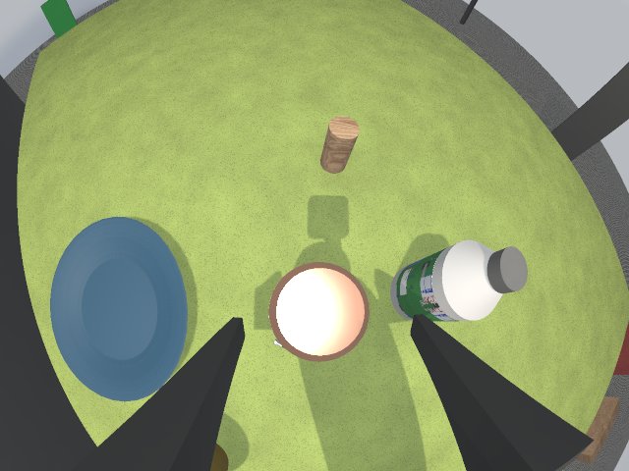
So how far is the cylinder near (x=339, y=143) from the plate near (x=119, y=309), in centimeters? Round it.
approximately 30 cm
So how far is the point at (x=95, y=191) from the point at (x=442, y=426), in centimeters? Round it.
approximately 53 cm
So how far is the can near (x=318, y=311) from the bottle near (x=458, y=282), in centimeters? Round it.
approximately 11 cm
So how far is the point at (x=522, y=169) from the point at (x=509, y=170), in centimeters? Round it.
approximately 5 cm
